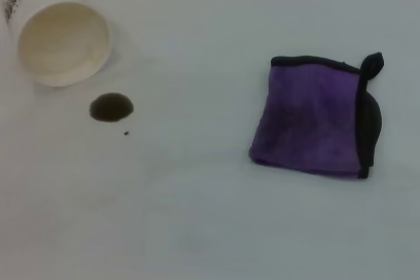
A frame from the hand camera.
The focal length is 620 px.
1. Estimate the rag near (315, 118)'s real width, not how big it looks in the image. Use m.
About 0.109 m
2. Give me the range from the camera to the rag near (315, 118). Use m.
About 0.579 m
